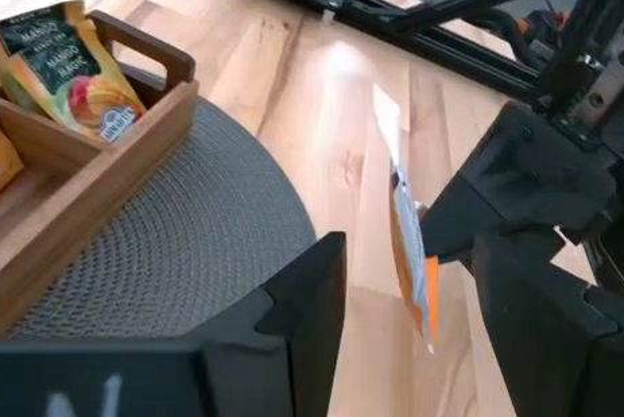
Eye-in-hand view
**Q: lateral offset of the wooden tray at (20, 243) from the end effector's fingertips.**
left 15.6 cm

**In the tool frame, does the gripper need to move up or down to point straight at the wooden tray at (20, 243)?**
down

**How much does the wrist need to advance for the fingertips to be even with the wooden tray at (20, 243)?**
6.1 cm

